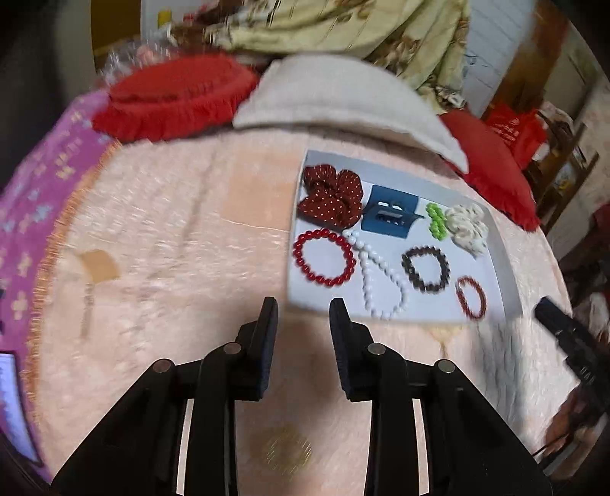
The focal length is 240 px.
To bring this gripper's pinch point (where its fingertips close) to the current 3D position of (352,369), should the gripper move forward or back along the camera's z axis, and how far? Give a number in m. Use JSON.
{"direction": "back", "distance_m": 0.060}

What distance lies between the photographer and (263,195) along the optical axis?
26.9 centimetres

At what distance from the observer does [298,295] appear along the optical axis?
0.215 metres

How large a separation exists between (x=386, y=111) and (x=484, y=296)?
318 mm

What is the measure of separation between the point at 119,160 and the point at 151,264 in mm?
217

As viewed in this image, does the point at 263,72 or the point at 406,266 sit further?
the point at 263,72

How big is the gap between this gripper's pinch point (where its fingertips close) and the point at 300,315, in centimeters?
7.9

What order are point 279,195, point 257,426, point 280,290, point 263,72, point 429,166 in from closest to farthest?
point 257,426
point 280,290
point 279,195
point 429,166
point 263,72

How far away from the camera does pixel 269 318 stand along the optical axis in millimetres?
102

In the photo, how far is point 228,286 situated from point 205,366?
14.4 cm

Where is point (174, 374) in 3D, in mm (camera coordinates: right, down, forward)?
(-43, 42, 63)

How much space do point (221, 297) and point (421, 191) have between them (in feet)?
1.041

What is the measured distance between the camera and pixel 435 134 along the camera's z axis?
1.070ft

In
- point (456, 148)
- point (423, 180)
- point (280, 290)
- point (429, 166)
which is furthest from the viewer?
point (429, 166)

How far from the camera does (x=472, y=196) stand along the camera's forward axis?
15.03 inches

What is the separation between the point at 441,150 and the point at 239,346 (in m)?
0.422

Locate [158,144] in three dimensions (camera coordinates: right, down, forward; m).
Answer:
(-0.226, -0.165, 0.293)

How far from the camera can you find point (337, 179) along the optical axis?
0.273 m

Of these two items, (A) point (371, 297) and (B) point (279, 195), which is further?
(B) point (279, 195)

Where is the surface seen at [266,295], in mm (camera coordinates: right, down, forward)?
(-32, 42, 210)

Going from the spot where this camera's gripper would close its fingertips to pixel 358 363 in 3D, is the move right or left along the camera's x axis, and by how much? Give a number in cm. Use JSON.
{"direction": "right", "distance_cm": 1.9}

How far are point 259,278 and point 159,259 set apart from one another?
106mm

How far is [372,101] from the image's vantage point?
31.2cm

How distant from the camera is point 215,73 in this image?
0.298 m

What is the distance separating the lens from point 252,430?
5.70 inches

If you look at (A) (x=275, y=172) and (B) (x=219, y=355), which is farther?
(A) (x=275, y=172)

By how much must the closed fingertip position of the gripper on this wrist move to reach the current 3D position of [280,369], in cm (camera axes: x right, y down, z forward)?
(-1.7, 6.5, 4.7)
